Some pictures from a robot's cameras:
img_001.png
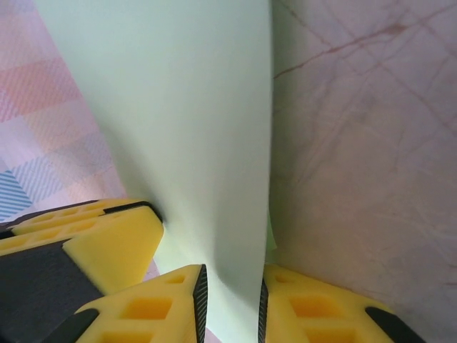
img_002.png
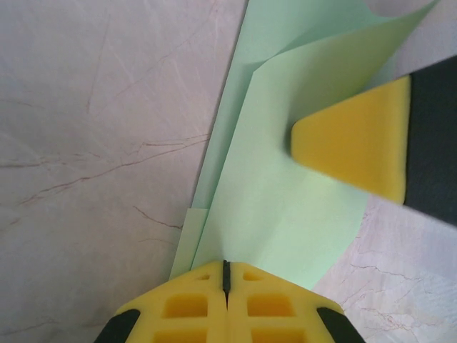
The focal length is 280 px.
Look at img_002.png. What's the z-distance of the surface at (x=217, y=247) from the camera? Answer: 0.093 m
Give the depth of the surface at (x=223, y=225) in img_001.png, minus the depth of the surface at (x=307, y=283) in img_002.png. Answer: -0.031 m
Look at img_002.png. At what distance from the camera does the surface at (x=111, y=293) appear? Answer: 0.075 m
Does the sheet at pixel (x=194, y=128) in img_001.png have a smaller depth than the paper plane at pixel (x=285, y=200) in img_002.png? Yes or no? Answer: yes
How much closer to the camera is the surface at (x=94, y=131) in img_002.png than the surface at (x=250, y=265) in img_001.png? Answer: 0.023 m
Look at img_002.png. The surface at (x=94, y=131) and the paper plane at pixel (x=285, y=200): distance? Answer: 0.072 m
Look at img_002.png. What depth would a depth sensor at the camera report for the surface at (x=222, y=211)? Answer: 0.093 m
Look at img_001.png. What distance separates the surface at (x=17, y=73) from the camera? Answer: 0.179 m
